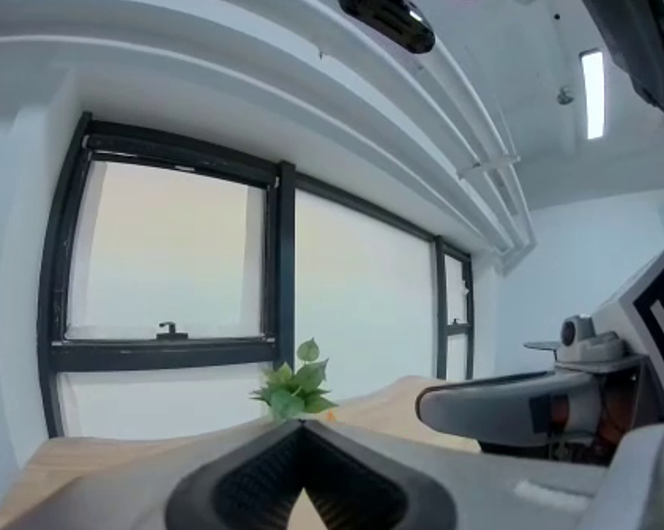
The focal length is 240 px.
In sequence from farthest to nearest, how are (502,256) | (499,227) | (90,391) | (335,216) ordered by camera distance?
(502,256) > (499,227) > (335,216) > (90,391)

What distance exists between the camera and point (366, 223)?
152.2 cm

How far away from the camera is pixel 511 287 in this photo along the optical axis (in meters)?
2.92

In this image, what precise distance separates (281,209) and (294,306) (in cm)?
43.8

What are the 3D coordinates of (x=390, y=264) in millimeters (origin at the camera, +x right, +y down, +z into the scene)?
(397, -9, 1629)

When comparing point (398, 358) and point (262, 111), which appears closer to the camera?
point (262, 111)

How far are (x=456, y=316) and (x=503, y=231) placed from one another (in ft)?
3.74

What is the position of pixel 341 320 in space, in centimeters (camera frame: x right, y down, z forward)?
(5.4, 29.6, 124.2)

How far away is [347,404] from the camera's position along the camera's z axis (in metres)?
0.69

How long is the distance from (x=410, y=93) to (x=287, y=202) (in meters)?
0.72

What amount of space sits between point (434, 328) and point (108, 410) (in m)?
2.22

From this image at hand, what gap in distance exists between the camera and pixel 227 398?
30.85 inches

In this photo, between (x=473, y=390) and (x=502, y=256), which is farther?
(x=502, y=256)

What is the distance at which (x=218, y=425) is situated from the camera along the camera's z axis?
0.73 m

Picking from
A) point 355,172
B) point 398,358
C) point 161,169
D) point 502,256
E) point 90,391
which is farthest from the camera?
point 502,256

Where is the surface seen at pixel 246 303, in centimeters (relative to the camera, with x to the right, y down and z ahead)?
(-35.6, 15.9, 94.4)

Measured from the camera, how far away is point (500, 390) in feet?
0.34

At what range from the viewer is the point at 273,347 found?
925mm

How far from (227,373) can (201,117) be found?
3.254ft

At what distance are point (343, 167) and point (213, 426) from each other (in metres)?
1.30

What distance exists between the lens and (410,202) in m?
1.52

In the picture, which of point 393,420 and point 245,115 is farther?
point 245,115

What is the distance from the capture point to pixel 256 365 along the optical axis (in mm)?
889
